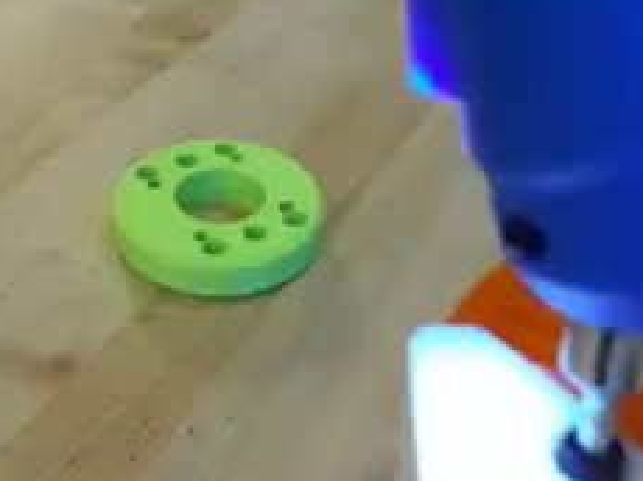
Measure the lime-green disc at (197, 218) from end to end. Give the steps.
Real size: about 8.6 cm
Edge pixels: (113, 218), (322, 218)
Size in pixels = 322 - 113 = 209 px
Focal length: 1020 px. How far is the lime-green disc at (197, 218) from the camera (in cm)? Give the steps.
Depth = focal length * real size / size in pixels = 1020 * 8.6 / 209 = 42.0 cm
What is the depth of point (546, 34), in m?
0.102
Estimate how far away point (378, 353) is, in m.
0.397
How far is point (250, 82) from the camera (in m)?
0.546
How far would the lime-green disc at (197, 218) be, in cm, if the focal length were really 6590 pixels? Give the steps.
Depth = focal length * real size / size in pixels = 6590 * 8.6 / 209 = 271.2 cm
